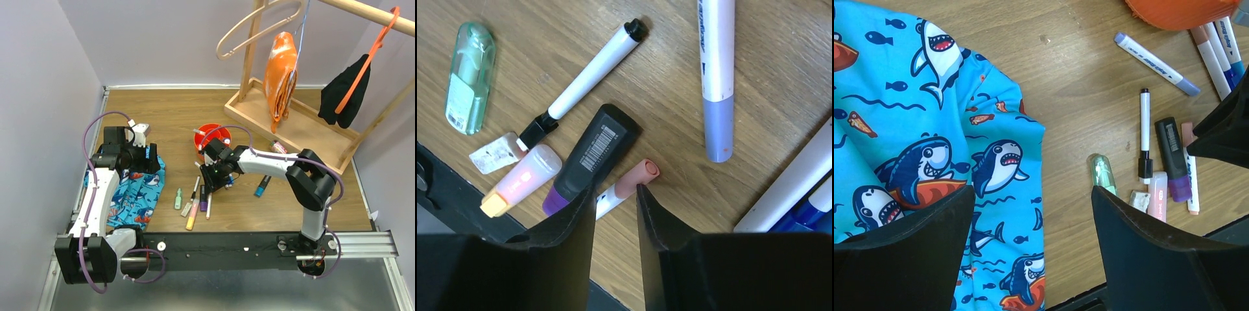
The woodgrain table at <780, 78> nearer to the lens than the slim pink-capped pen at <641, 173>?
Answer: yes
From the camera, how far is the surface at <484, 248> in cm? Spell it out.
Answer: four centimetres
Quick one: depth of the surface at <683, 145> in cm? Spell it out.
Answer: thirteen centimetres
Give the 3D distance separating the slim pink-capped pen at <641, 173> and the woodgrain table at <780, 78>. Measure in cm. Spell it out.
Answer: eight centimetres
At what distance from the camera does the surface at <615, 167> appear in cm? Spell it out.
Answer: sixteen centimetres
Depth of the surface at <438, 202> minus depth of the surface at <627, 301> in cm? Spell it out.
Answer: six centimetres
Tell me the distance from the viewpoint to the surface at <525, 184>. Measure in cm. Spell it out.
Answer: nineteen centimetres
